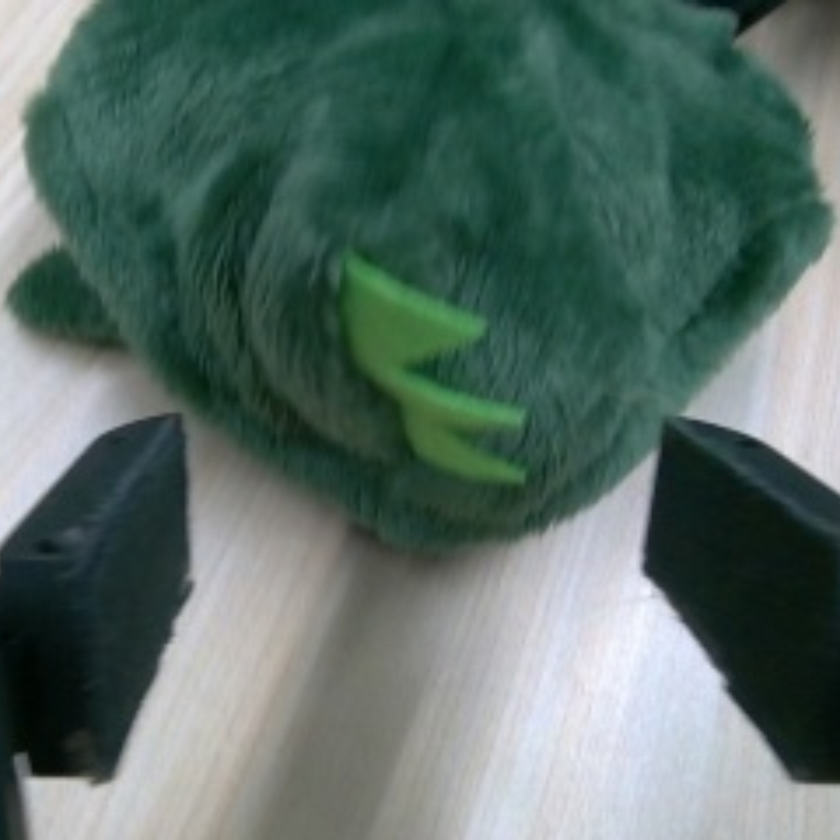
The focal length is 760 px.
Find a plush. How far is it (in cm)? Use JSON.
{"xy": [442, 218], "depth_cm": 11.0}
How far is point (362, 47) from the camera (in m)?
0.116
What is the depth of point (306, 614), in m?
0.152
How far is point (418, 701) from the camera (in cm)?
14.6
